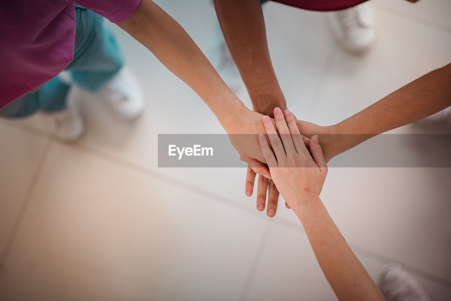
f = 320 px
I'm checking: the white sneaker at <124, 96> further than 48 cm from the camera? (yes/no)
yes
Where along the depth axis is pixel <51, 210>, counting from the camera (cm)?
118.1 cm
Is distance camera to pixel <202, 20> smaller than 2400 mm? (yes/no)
yes
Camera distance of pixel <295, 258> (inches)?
44.8 in
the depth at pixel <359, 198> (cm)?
117.4 cm
